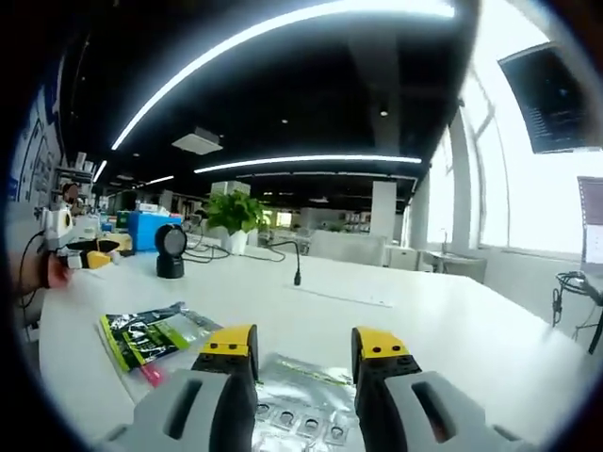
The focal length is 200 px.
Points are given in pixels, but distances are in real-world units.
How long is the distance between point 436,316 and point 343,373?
0.934 feet

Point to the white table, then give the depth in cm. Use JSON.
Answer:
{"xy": [424, 330], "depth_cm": 28.5}

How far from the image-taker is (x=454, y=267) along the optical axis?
1.306m

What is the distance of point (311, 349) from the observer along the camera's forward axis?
0.766 ft

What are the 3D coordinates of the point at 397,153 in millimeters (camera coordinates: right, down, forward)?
(1714, -1602, 3613)

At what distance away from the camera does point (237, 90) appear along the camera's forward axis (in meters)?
2.187

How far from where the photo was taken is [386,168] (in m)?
4.466

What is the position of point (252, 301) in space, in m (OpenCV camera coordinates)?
(-0.121, 0.141, 0.374)

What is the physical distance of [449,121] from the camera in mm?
2110

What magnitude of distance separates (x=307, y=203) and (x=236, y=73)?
3946mm

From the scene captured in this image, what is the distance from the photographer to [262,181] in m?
5.463

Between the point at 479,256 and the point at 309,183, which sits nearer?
the point at 479,256

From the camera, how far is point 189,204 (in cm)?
497.1

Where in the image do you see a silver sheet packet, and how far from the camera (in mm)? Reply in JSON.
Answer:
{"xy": [304, 400], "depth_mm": 133}

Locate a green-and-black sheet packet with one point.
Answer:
(151, 334)

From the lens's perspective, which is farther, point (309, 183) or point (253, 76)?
point (309, 183)

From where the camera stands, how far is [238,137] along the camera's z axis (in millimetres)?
3523

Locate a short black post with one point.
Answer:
(296,276)

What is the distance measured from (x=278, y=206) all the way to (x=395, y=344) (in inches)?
219.69

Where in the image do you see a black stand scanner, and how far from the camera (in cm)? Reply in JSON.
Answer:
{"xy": [171, 250], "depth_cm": 40.0}

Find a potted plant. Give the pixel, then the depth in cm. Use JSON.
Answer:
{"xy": [230, 212], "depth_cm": 87.9}

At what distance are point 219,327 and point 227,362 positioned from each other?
0.202 meters

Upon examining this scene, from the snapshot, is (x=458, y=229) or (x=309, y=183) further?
(x=309, y=183)
